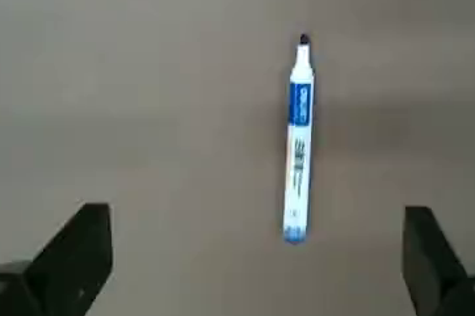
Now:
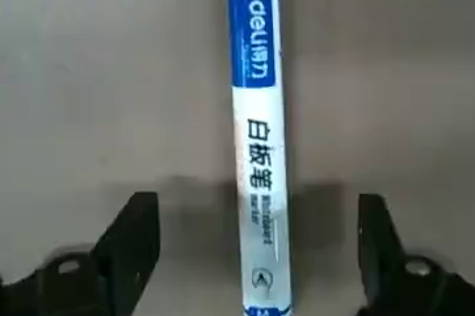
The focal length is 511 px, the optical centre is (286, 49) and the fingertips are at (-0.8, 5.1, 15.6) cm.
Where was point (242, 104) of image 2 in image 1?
[292, 132]
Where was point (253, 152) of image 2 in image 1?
[296, 155]
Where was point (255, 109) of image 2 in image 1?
[298, 135]
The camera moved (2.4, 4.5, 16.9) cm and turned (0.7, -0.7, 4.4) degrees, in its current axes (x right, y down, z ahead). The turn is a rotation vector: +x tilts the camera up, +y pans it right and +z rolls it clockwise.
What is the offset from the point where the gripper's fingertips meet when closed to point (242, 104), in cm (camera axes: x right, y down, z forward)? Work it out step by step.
In image 1: (292, 132)
Lens distortion: small
Corrected for the turn = (292, 132) rotated by (-0.7, 0.7, -4.4) degrees = (305, 137)
Parallax in x = 305 − 242 = 63 px
Pixels from centre = 305 − 286 = 19 px
Depth = (focal length × move right − pixels from centre × move ahead) / parallax = (511 × 2.4 − 19 × 16.9) / 63 = (1226.4 − 321.1) / 63 = 905.3 / 63 = 14.4 cm
Right of the camera = (x − centre x) × depth / focal length = (242 − 286) × 14.4 / 511 = -1.2 cm
Down from the camera = (y − centre y) × depth / focal length = (104 − 49) × 14.4 / 511 = 1.5 cm
Offset = (right, down, depth) − fingertips = (-1.2, 1.5, 14.4) − (-0.8, 5.1, 15.6) = (-0.4, -3.6, -1.2) cm
Would the fingertips close on that exact spot? no
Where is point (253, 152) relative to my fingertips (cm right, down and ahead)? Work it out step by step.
In image 1: (296, 155)
Lens distortion: small
Corrected for the turn = (296, 155) rotated by (-0.7, 0.7, -4.4) degrees = (311, 160)
Parallax in x = 311 − 253 = 58 px
Pixels from centre = 311 − 286 = 25 px
Depth = (focal length × move right − pixels from centre × move ahead) / parallax = (511 × 2.4 − 25 × 16.9) / 58 = (1226.4 − 422.5) / 58 = 803.9 / 58 = 13.9 cm
Right of the camera = (x − centre x) × depth / focal length = (253 − 286) × 13.9 / 511 = -0.9 cm
Down from the camera = (y − centre y) × depth / focal length = (152 − 49) × 13.9 / 511 = 2.8 cm
Offset = (right, down, depth) − fingertips = (-0.9, 2.8, 13.9) − (-0.8, 5.1, 15.6) = (-0.1, -2.3, -1.7) cm
Would the fingertips close on that exact spot? no
